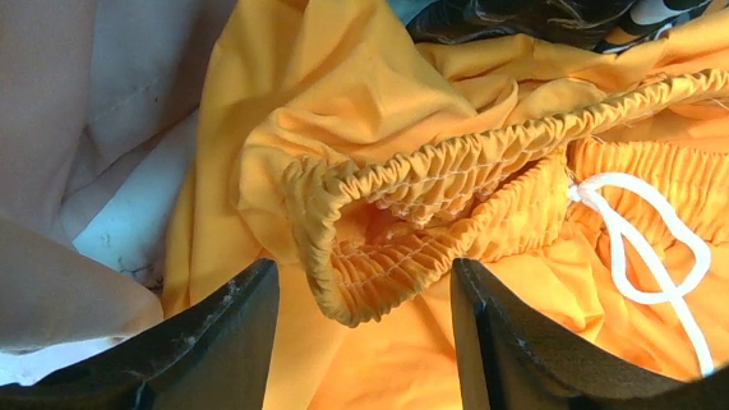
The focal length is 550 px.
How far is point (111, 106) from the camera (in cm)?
21.2
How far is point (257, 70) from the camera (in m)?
0.190
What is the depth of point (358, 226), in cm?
18.1
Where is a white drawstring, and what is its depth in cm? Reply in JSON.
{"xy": [582, 193], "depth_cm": 21.1}
